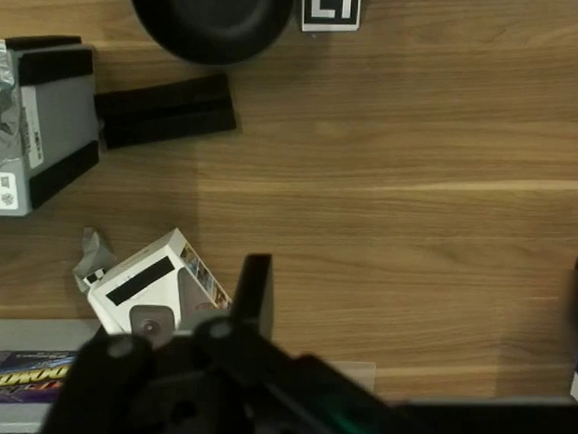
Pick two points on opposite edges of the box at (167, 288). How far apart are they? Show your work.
Actual size: about 14.2 cm
Endpoints: (104, 328), (205, 265)
Size in the image = sqrt((205 - 104)^2 + (328 - 265)^2) = 119 px
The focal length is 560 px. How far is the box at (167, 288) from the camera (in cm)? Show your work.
Depth = focal length * actual size / size in the image = 560 * 14.2 / 119 = 66.8 cm
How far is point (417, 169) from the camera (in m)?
0.702
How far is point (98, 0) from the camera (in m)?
0.632
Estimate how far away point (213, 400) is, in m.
0.114
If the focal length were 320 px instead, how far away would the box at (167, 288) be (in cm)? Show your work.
Depth = focal length * actual size / size in the image = 320 * 14.2 / 119 = 38.2 cm
